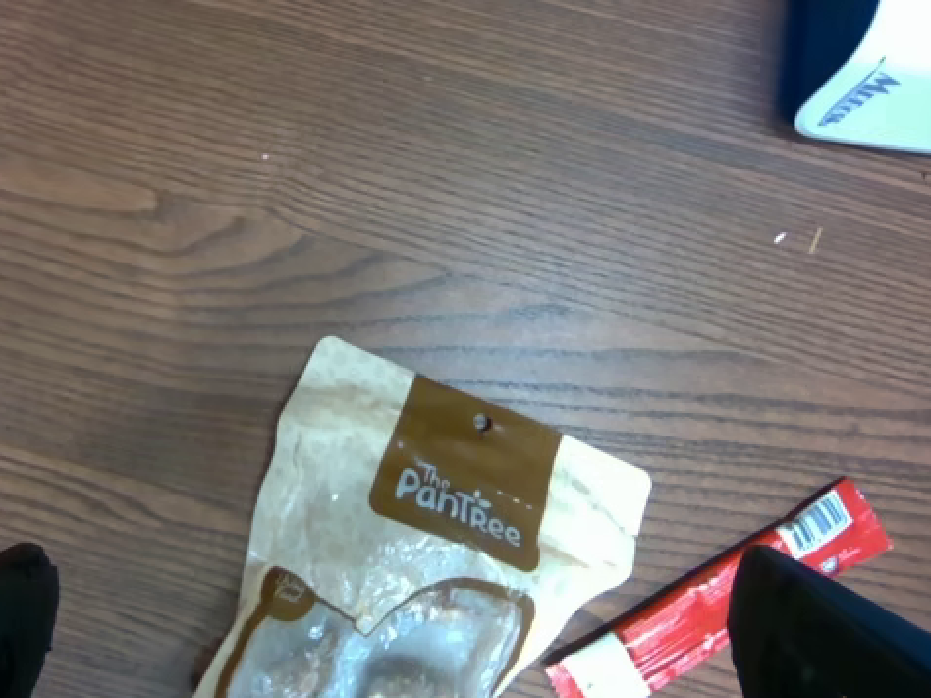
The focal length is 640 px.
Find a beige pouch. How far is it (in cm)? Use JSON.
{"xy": [446, 522], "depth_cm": 24.6}
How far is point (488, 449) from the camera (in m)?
0.268
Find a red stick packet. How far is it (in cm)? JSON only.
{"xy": [664, 638], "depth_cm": 26.6}
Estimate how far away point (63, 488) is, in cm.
27.3
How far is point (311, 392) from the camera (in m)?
0.274
